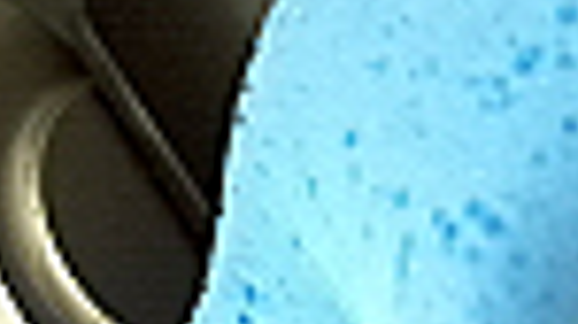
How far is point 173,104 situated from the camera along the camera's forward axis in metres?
0.230

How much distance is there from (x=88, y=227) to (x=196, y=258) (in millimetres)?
36

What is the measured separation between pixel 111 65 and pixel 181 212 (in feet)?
0.175

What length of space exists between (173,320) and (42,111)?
3.04 inches

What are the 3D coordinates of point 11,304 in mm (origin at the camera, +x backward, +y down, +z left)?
(-195, 38, 74)

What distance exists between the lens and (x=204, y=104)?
0.233 meters

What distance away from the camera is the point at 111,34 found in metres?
0.231

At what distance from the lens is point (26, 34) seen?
0.236 m

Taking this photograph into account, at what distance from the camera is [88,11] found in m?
0.232

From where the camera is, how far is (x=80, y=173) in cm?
21.6

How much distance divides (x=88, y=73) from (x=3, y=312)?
8.3 cm

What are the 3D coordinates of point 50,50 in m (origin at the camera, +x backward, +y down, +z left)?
(-0.238, -0.038, 0.080)

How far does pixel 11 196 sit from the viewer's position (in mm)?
203

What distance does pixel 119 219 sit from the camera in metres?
0.215

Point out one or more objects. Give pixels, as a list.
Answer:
- sponge (566,119)
